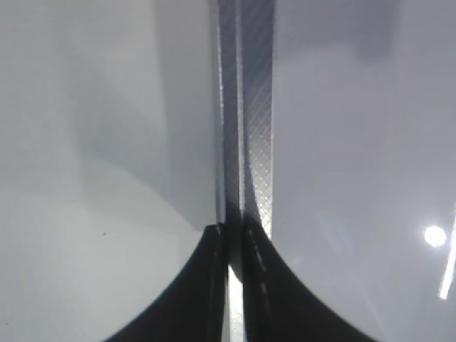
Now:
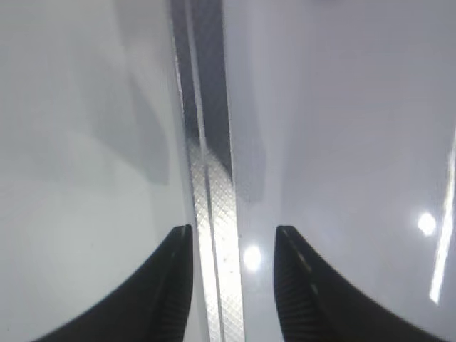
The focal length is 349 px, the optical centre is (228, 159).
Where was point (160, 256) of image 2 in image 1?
on the gripper
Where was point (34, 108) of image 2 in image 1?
[33, 70]
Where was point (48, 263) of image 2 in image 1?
[45, 257]
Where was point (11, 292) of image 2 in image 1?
[2, 288]
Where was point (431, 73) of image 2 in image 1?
out of view
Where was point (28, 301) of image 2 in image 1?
[21, 299]
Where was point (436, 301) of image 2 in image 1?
out of view
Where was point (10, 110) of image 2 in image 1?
[4, 70]
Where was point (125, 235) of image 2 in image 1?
[134, 226]
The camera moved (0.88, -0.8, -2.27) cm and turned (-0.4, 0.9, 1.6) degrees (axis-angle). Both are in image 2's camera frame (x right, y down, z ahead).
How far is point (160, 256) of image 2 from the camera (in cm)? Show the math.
In image 1: it moves with the camera, so can't triangulate
Depth by eye ≈ 9.4 cm
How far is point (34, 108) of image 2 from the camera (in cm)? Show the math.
In image 1: (33, 70)
Lens distortion: small
Without the rotation = (33, 70) rotated by (0.4, -0.9, -1.6) degrees = (23, 72)
Disparity in y = 72 − 108 = -36 px
Pixels from centre = 72 − 159 = -87 px
Depth = (focal length × move down − pixels from centre × move ahead) ÷ disparity = (349 × (-0.8) − (-87) × (-2.27)) ÷ (-36) = (-279.2 − 197.49) ÷ (-36) = -476.69 ÷ (-36) = 13.2 cm
